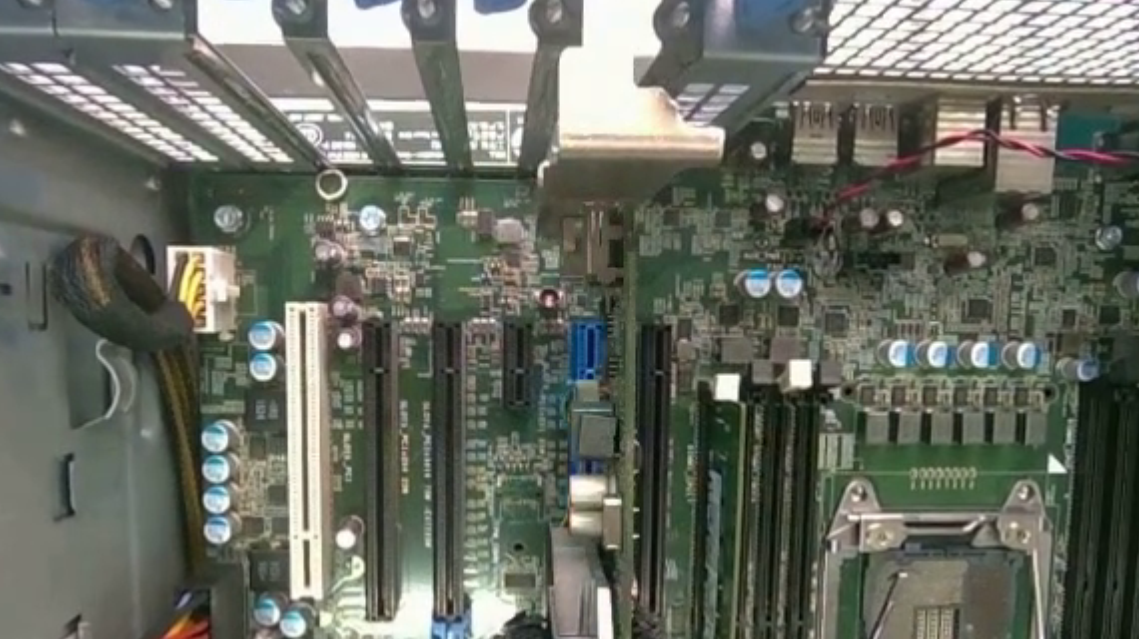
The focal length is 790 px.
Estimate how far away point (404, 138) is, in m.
0.19
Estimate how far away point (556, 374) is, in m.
0.24
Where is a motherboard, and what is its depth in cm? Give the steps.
Pixel: (866, 370)
Edge pixels: (206, 459), (1071, 475)
Size in pixels = sqrt((1071 - 206)^2 + (475 - 459)^2) = 865 px
True size ≈ 27.0 cm
Distance = focal length * true size / size in pixels = 790 * 27.0 / 865 = 24.7 cm
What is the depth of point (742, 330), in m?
0.24
